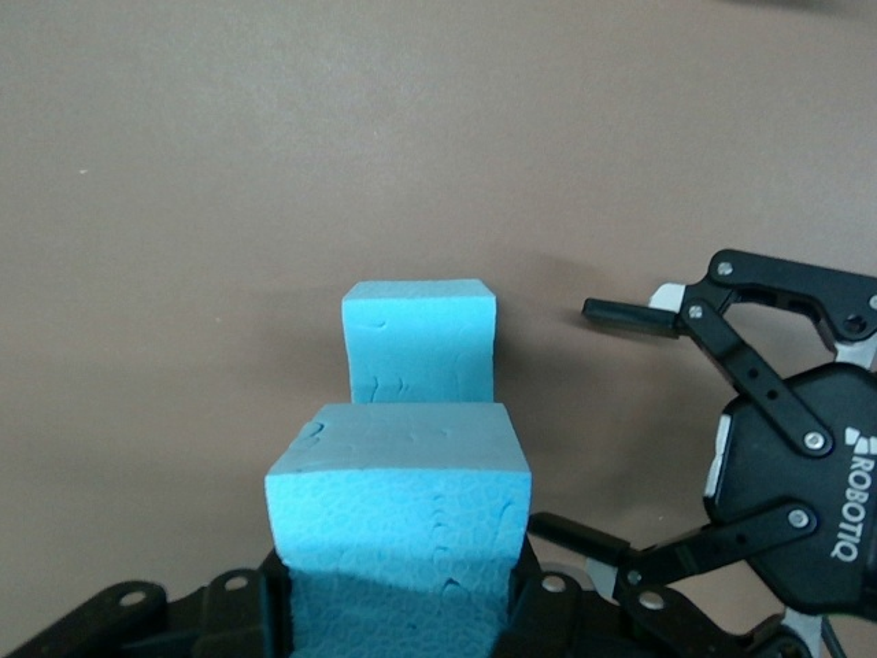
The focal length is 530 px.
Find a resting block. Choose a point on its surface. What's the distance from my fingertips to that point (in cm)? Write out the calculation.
Where the fingertips would meet: pixel (409, 535), depth ≈ 16.4 cm
Resting block: pixel (418, 336), depth ≈ 20.2 cm
Ahead = object depth − fingertip depth = 20.2 − 16.4 = 3.8 cm
Right of the fingertips ≈ 0.1 cm
Down from the fingertips ≈ -6.2 cm
Distance = √(ahead² + right² + down²) = √(3.8² + 0.1² + (-6.2)²) = 7.3 cm
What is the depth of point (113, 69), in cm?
22.9
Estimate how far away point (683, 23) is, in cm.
23.9
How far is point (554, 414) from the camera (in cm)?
27.6
